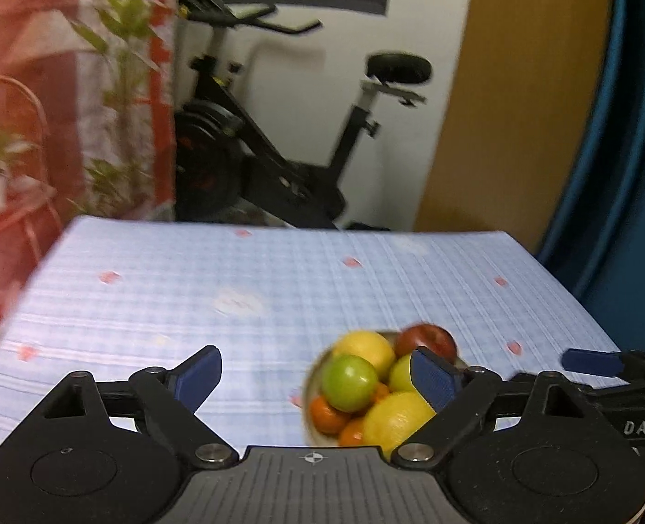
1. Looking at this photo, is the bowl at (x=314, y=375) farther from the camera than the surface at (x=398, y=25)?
No
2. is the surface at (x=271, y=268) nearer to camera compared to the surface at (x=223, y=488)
No
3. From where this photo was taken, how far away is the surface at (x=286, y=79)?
112.0 cm
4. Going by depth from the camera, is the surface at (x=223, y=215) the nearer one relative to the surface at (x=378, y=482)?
No
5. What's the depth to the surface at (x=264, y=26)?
98.7 cm
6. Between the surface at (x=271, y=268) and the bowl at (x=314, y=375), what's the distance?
15.7 cm
